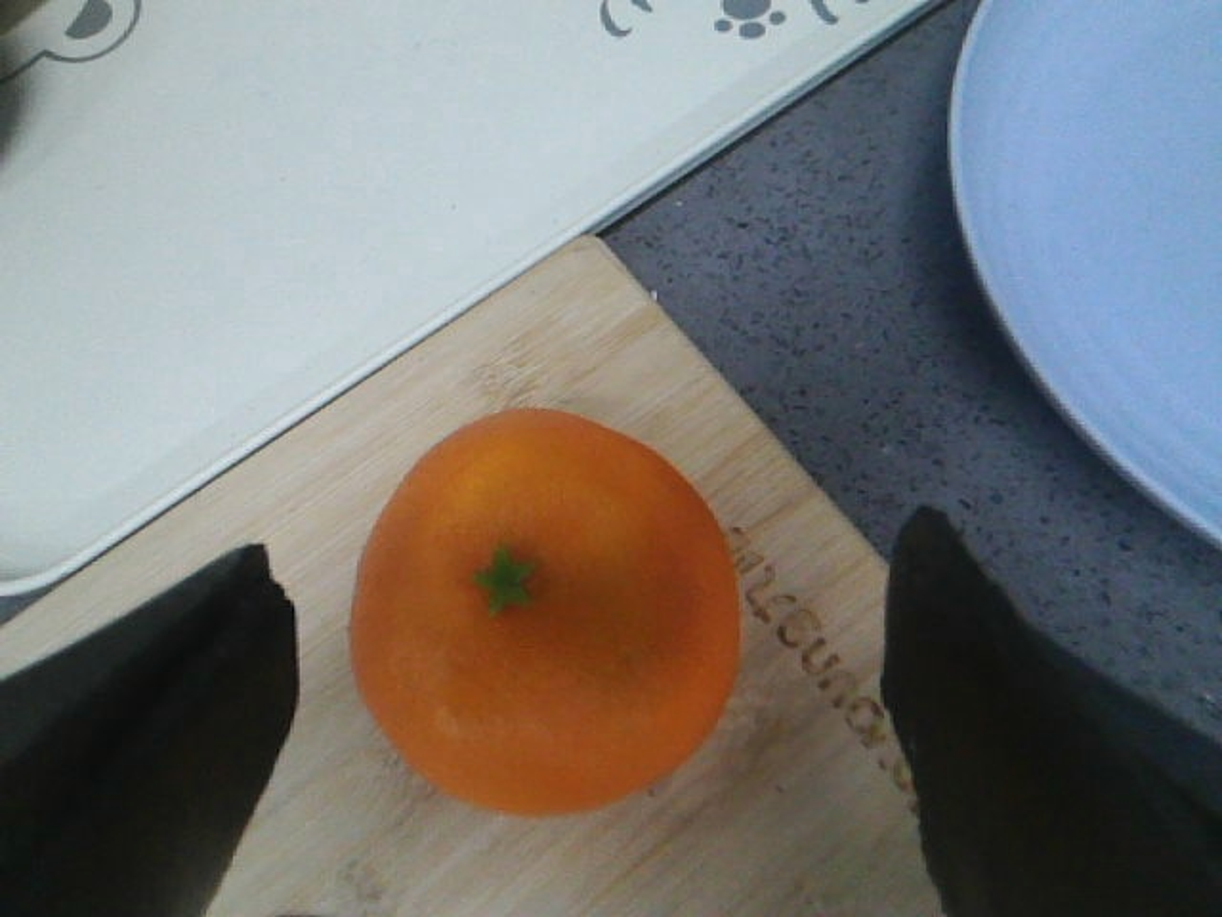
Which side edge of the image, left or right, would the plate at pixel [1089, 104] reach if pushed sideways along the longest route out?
left
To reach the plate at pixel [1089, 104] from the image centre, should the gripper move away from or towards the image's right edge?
towards
